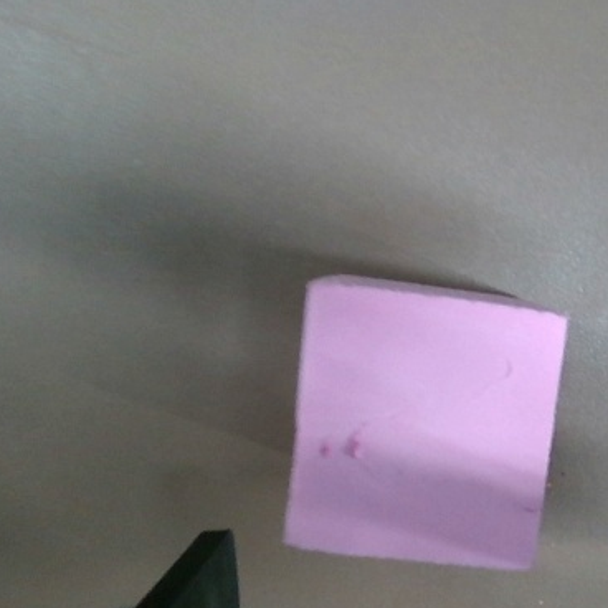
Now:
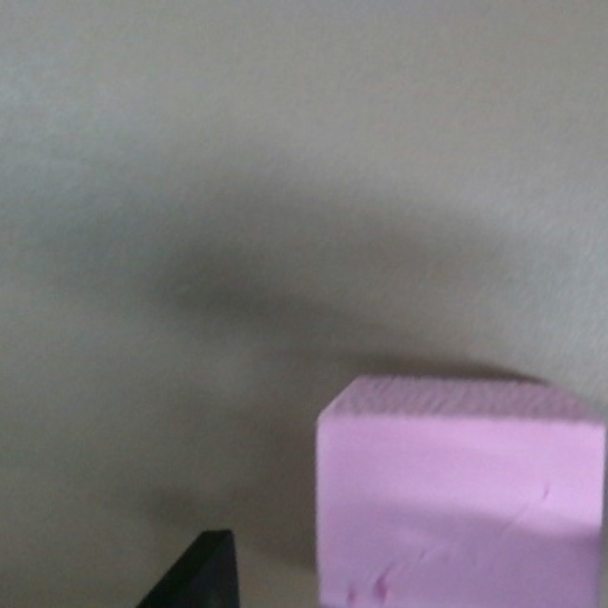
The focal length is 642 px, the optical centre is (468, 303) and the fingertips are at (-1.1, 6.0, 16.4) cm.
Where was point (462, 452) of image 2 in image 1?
[437, 326]
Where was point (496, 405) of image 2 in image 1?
[470, 296]
